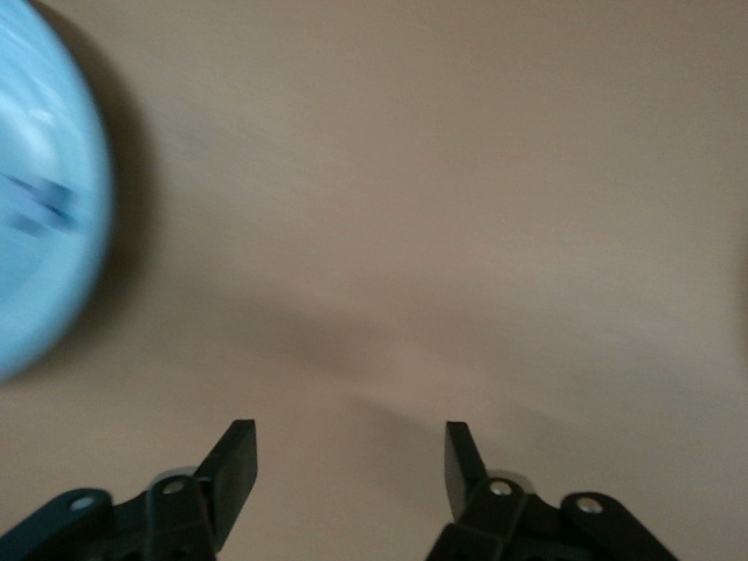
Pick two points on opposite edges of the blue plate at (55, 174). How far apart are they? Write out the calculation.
Physical span ≈ 14.0 cm
Opposite edges: (56, 37), (56, 340)
Span in pixels = 340 - 37 = 303 px
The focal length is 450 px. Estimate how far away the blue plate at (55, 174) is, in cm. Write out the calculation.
Distance from the camera = focal length · physical span / span in pixels = 450 · 14.0 / 303 = 20.8 cm
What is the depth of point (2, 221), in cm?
21.4
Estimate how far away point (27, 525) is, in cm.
9.6
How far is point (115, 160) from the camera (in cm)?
21.7
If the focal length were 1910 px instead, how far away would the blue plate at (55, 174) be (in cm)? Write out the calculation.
Distance from the camera = focal length · physical span / span in pixels = 1910 · 14.0 / 303 = 88.3 cm
